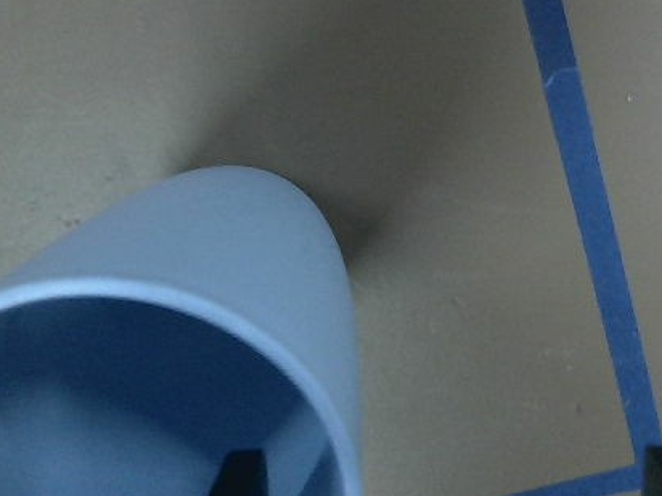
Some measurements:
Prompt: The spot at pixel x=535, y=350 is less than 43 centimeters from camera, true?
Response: yep

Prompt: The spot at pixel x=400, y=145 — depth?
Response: approx. 20.4 centimeters

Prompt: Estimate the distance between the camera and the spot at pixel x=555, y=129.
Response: approx. 19.9 centimeters

